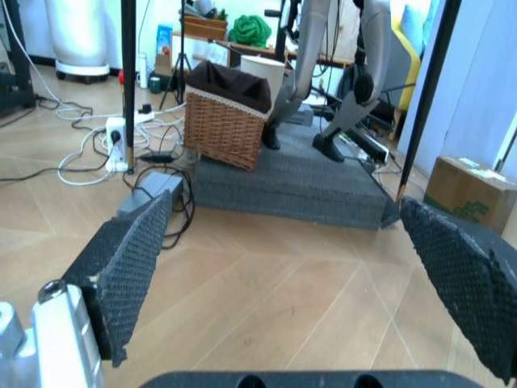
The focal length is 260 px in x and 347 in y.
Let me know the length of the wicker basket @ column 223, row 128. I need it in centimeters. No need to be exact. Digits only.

29

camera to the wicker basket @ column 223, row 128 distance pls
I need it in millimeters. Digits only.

986

